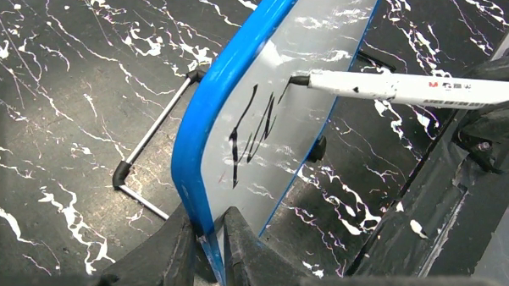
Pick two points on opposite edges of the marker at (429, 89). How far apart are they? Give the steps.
Real span ≈ 1.0 cm
Edge pixels: (428, 106), (430, 76)
Span in the image = sqrt((430 - 428)^2 + (106 - 76)^2) = 30 px
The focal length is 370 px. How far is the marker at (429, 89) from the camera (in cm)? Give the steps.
Distance = focal length * real span / span in the image = 370 * 1.0 / 30 = 12.3 cm
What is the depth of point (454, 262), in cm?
41.9
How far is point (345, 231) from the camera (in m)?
0.400
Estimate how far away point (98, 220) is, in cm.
34.7
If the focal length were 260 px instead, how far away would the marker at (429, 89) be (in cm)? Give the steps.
Distance = focal length * real span / span in the image = 260 * 1.0 / 30 = 8.7 cm
